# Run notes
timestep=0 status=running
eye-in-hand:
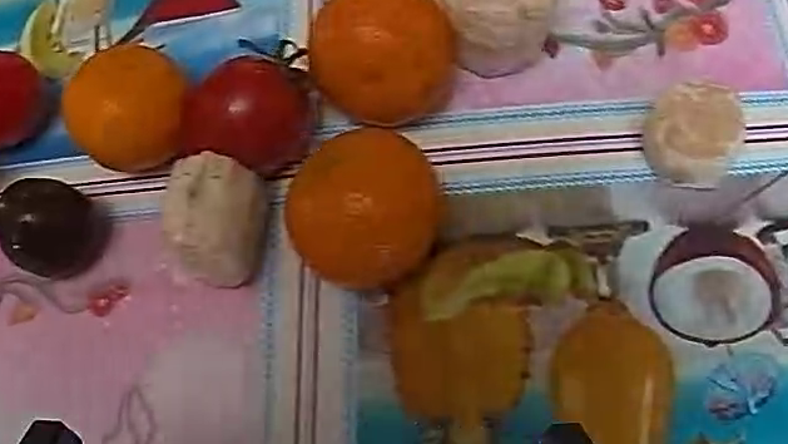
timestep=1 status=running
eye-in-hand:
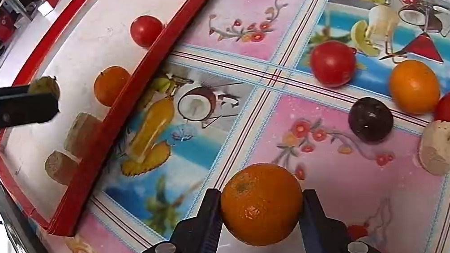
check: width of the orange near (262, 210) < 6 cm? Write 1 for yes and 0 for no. 1
